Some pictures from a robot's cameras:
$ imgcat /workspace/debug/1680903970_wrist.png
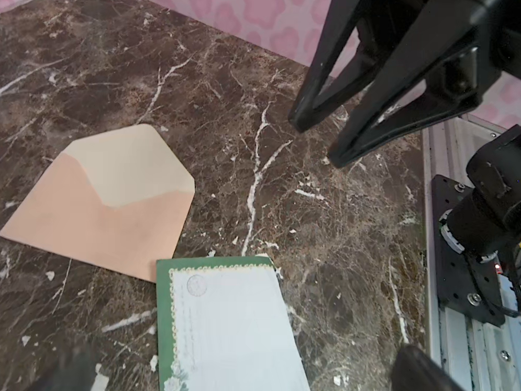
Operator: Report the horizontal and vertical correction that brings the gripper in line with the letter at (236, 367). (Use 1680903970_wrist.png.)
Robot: 0.0 in to the left; 7.6 in down
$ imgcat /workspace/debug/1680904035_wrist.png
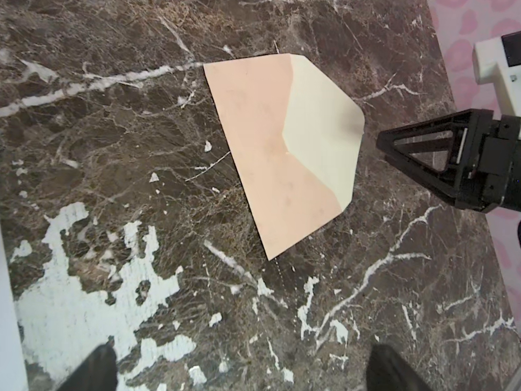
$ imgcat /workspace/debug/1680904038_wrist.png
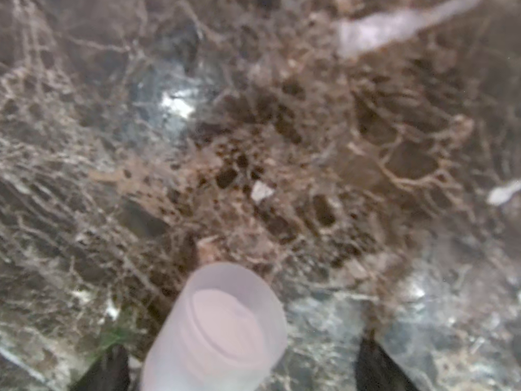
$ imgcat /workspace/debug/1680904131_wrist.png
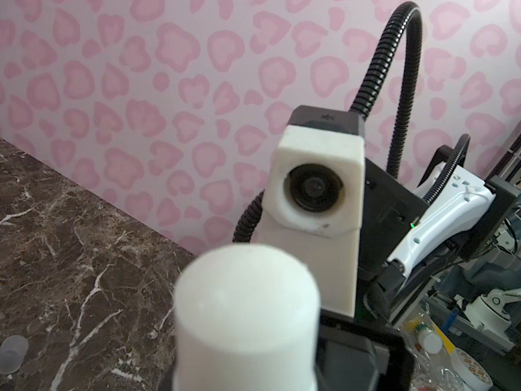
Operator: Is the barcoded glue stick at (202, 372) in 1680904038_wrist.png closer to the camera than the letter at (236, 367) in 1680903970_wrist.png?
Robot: Yes
